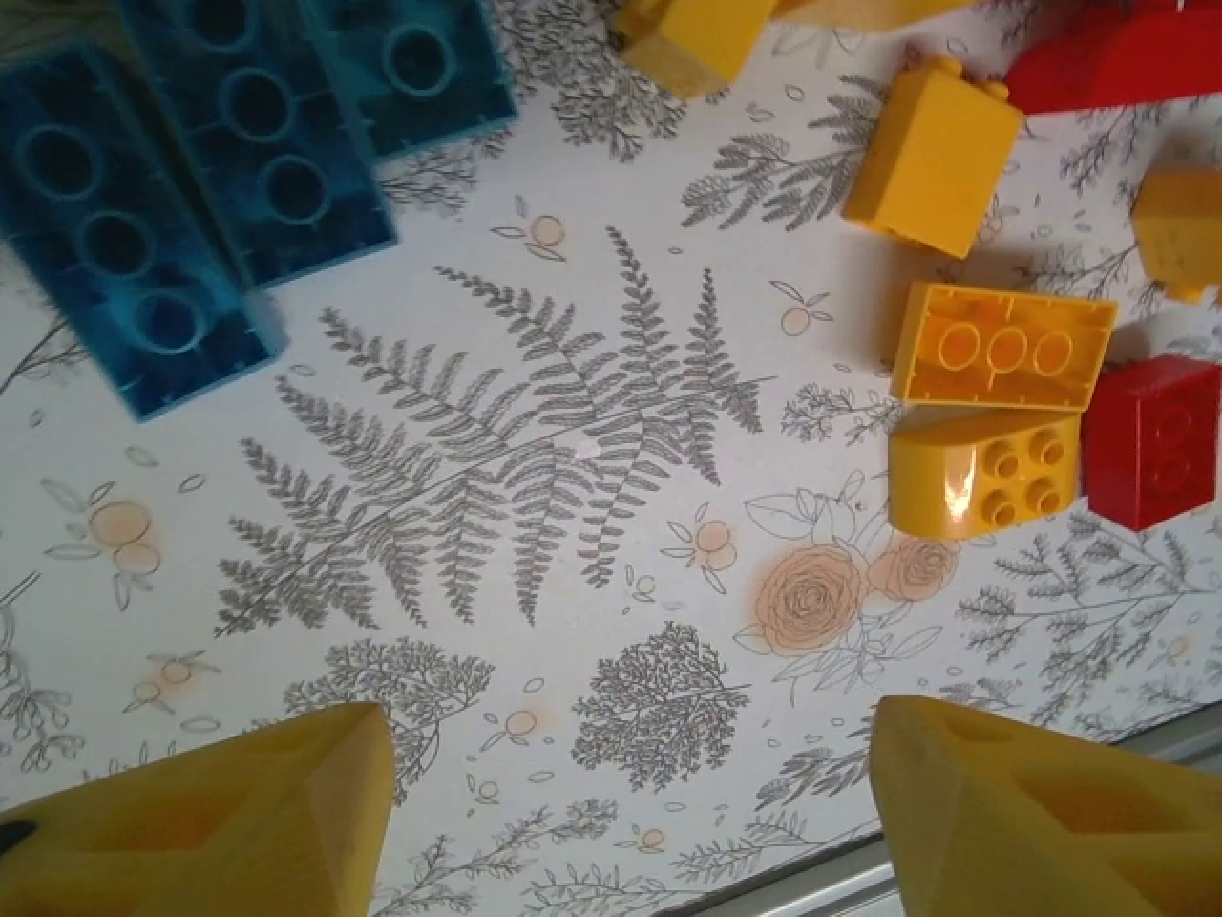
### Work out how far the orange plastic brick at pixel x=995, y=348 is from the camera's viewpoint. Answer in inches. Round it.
Maybe 8 in.

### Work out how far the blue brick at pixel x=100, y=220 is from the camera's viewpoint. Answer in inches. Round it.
Maybe 6 in.

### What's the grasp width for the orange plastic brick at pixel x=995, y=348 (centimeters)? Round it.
Something like 3 cm.

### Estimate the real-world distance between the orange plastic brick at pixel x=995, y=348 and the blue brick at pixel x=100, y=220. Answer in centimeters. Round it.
Best guess: 22 cm.

